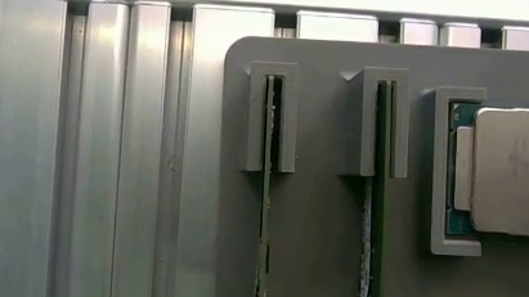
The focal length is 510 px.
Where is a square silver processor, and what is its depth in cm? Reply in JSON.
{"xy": [523, 176], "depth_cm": 17.1}
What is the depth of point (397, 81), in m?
0.163
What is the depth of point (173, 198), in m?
0.189
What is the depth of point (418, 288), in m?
0.181
